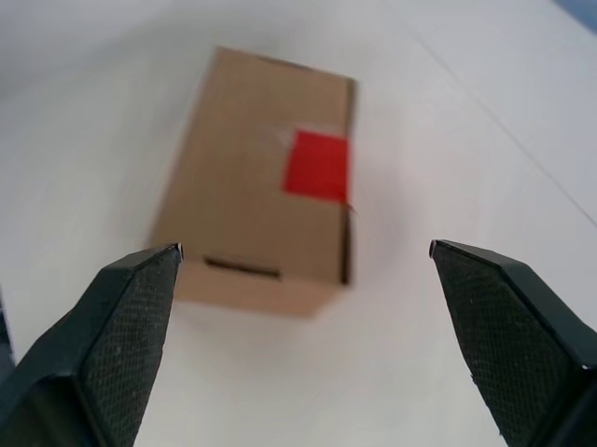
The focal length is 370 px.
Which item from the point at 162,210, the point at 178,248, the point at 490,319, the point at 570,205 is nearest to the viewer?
the point at 490,319

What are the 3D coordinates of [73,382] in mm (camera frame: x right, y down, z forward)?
(-32, 23, 53)

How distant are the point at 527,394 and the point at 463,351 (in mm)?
22

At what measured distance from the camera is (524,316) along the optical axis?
2.53 inches

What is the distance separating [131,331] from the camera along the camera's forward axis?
2.74 inches

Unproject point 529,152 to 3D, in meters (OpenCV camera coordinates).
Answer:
(0.211, -0.061, 0.323)

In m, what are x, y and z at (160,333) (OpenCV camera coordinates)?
(-0.031, 0.027, 0.088)

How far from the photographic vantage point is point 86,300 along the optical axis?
65mm

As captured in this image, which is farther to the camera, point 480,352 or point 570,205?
point 570,205

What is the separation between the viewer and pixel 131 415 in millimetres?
69

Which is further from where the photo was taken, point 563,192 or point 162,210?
point 563,192

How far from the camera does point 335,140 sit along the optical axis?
0.639 feet

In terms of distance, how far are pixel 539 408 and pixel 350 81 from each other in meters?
0.20

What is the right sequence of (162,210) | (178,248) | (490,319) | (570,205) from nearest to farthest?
(490,319) < (178,248) < (162,210) < (570,205)

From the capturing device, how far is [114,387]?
63mm

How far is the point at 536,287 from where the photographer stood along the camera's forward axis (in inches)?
2.66

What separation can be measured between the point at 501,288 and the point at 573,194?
0.31 m

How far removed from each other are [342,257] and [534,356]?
0.10 metres

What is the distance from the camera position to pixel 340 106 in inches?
8.30

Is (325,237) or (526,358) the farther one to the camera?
(325,237)

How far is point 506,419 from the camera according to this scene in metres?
0.07

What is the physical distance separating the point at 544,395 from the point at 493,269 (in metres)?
0.02
